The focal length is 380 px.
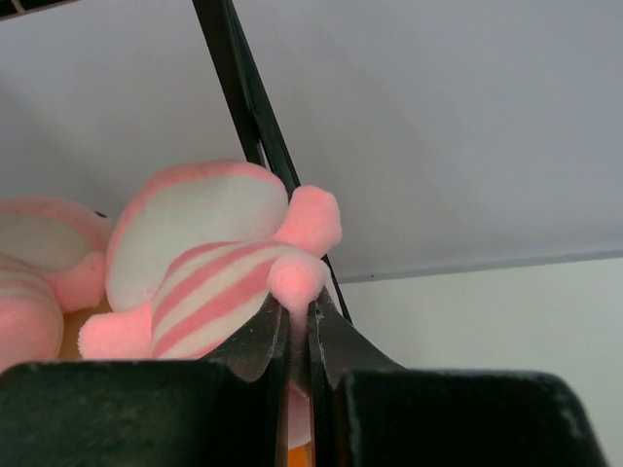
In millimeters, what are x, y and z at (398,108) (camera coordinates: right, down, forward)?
(104, -154, 456)

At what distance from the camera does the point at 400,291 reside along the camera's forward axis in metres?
0.541

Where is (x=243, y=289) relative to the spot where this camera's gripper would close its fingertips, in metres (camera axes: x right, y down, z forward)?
(-0.021, -0.001, -0.009)

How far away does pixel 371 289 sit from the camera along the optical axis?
1.834ft

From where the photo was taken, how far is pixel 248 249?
153 mm

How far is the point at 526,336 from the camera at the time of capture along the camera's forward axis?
1.422 ft

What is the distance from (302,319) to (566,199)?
513 mm

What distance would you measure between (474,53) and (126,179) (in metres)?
0.495

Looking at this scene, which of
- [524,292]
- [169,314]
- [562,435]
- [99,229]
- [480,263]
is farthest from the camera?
[480,263]

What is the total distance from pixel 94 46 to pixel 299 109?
0.259 meters

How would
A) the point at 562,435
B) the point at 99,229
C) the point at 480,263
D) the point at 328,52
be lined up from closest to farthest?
the point at 562,435 < the point at 99,229 < the point at 328,52 < the point at 480,263

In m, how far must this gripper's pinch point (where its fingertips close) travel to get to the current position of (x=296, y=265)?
0.033

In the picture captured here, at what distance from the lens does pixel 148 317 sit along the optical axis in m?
0.160

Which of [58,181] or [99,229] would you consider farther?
[58,181]

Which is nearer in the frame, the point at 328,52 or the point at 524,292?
the point at 328,52

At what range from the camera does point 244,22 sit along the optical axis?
1.388ft

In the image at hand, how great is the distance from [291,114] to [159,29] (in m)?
0.179

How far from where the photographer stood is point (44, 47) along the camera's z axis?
46.5cm

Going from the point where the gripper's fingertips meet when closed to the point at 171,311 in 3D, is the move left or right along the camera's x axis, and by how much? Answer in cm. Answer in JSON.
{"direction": "left", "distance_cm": 5.1}

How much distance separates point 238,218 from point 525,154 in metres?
0.424

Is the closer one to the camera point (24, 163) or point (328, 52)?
point (328, 52)

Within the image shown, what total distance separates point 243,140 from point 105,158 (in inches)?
15.92

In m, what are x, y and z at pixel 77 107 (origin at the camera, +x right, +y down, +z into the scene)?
(-0.316, -0.175, 0.509)

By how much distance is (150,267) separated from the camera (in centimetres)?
17.6

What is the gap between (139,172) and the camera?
0.559 meters

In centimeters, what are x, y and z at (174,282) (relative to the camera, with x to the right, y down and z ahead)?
(-5.6, 1.9, 15.7)

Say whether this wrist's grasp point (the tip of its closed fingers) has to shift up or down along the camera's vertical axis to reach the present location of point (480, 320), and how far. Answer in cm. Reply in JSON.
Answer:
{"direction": "down", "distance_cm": 8.3}
